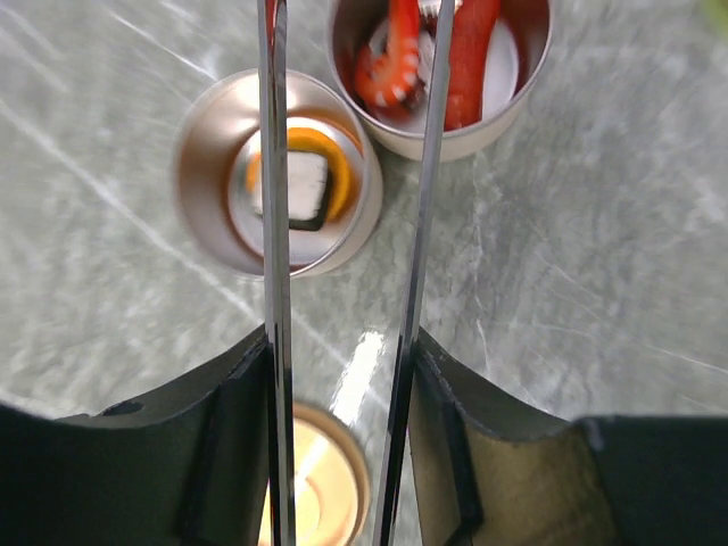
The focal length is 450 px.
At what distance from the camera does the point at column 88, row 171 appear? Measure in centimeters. 33.7 cm
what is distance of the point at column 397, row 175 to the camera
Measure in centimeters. 29.4 cm
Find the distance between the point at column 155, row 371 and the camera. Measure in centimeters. 32.9 cm
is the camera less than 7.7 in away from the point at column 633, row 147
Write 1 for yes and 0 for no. 0
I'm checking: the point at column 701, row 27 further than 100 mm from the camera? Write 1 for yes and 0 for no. 1
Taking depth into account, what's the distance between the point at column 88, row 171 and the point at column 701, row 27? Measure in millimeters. 422 mm
